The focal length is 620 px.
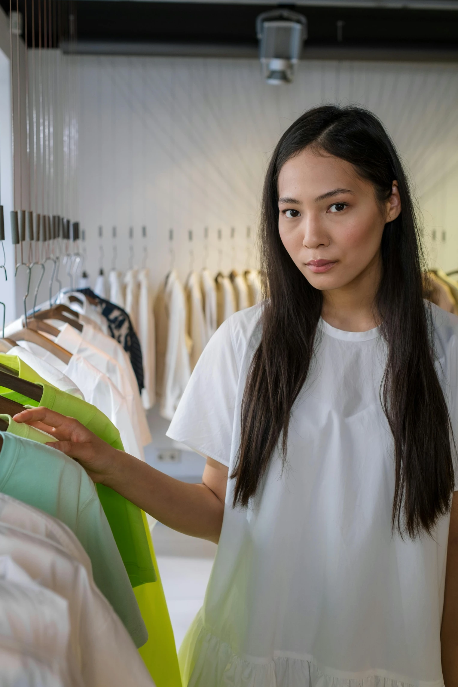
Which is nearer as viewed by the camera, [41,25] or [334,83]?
[41,25]

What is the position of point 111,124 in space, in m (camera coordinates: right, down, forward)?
(-0.64, -1.19, 3.35)

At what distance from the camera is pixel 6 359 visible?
108 cm

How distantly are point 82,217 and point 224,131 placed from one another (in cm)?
91

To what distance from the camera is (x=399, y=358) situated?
98cm

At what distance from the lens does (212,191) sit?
344cm

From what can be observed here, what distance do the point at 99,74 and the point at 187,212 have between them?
85cm

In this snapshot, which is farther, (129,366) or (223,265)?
(223,265)

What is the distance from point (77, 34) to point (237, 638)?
292 cm

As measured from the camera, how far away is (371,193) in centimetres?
94

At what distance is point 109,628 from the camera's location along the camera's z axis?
536 millimetres

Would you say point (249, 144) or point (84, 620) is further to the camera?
point (249, 144)

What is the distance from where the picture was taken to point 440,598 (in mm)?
984

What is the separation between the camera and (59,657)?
0.46m

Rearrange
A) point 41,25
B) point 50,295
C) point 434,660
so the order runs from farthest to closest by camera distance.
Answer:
point 41,25 → point 50,295 → point 434,660

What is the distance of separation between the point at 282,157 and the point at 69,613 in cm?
74

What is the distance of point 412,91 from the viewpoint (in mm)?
3401

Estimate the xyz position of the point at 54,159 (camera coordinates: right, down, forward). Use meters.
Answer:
(-0.71, -0.75, 2.54)

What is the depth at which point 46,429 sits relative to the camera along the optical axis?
0.79 meters

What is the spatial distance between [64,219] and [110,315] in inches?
17.4

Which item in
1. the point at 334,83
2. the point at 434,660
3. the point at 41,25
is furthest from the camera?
the point at 334,83

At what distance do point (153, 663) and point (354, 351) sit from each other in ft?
1.83

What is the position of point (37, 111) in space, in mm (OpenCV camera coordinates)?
(-797, -963, 2570)
